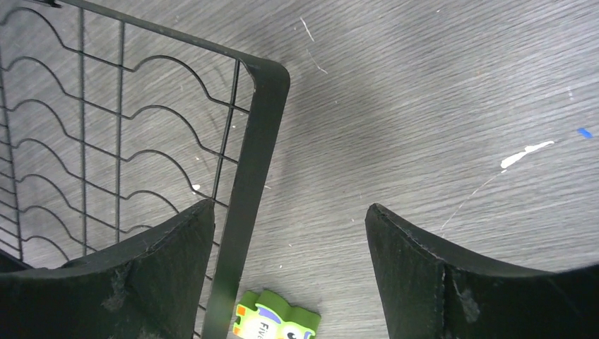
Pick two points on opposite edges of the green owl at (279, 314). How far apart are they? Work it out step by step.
Physical size ≈ 7.0 cm
Endpoints: (236, 314), (318, 314)
Size in the image = 318 - 236 = 82 px
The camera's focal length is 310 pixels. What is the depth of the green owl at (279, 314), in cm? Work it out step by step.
Distance = focal length · physical size / size in the image = 310 · 7.0 / 82 = 26.5 cm
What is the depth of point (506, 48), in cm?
16.3
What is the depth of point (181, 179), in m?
0.258
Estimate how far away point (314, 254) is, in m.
0.239
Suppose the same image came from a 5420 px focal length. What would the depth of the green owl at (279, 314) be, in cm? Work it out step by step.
Distance = focal length · physical size / size in the image = 5420 · 7.0 / 82 = 462.7 cm
